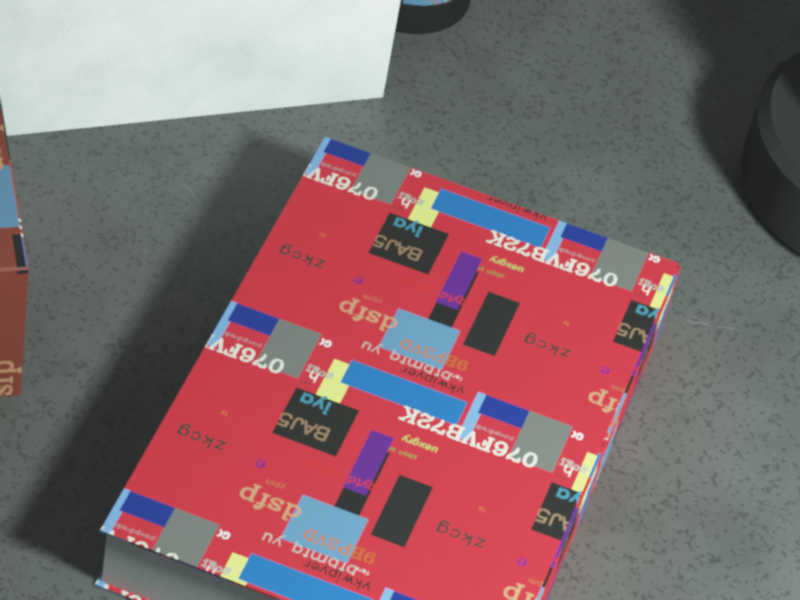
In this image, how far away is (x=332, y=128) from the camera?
1092 mm

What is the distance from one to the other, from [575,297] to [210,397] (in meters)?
0.136

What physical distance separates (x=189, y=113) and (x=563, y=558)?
9.15 inches

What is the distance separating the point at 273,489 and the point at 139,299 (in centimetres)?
11.6

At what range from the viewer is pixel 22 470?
3.168 feet

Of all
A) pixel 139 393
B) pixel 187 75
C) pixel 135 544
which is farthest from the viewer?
pixel 187 75

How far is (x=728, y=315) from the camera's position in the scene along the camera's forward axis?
3.464 feet

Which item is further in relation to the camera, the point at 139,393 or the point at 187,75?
the point at 187,75

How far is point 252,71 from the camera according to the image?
1.078 m

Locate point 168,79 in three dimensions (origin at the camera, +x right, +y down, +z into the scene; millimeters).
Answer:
(-83, -79, 1069)

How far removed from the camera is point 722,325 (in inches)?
41.42

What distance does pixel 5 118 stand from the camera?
3.479 ft

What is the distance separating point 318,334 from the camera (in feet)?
3.229

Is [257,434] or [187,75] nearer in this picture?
[257,434]

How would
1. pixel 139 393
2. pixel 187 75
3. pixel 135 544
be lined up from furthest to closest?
1. pixel 187 75
2. pixel 139 393
3. pixel 135 544

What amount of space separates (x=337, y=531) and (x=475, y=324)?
0.103m

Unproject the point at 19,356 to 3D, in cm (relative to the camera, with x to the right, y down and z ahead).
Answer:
(-12.5, 1.9, 97.1)

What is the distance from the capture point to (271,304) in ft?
3.249

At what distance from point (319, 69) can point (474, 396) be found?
170 mm

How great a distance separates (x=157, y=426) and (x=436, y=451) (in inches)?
3.82

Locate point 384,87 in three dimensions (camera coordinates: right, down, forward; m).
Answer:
(-0.006, -0.079, 1.104)

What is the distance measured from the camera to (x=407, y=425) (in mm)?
963
